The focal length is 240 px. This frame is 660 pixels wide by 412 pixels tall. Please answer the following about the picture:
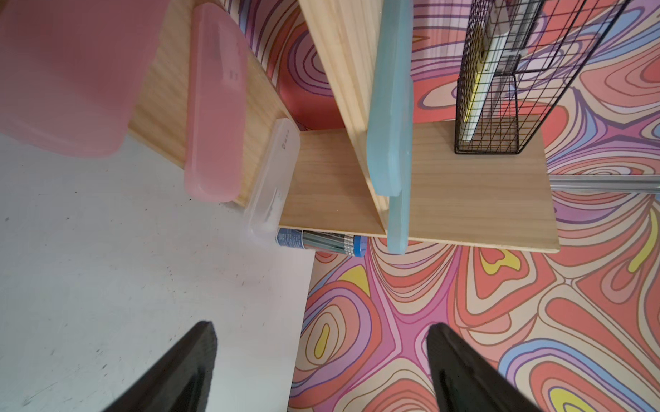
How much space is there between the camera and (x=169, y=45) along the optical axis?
241 mm

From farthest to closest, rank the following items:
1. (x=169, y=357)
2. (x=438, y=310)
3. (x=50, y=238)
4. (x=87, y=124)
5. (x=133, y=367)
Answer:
(x=438, y=310)
(x=133, y=367)
(x=50, y=238)
(x=87, y=124)
(x=169, y=357)

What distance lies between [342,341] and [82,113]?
29.31 inches

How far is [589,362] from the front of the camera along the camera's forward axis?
1.806 feet

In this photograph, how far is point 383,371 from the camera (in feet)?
2.197

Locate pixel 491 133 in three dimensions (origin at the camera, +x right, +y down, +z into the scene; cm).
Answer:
(24.8, -10.4, 37.0)

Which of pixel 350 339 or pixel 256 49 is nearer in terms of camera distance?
pixel 256 49

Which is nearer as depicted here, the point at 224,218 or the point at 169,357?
the point at 169,357

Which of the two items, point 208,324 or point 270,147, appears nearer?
point 208,324

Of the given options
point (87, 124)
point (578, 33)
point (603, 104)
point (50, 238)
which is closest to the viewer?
point (87, 124)

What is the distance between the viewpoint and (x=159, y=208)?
308mm

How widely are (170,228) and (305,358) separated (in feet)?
1.990

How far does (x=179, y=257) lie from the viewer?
13.30 inches

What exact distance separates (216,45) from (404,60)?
0.722ft

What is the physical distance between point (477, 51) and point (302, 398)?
0.857 m

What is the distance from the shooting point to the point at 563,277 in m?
0.619

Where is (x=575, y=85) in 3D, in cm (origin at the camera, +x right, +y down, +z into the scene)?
(46.7, -21.5, 45.6)

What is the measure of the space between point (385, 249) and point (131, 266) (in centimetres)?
65.2

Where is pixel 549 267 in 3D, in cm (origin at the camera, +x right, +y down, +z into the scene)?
(57.3, 15.0, 63.5)

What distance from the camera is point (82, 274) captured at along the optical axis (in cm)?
24.1

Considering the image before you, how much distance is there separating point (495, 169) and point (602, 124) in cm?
40.2

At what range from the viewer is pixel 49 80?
155 mm

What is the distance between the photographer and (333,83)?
0.131 meters
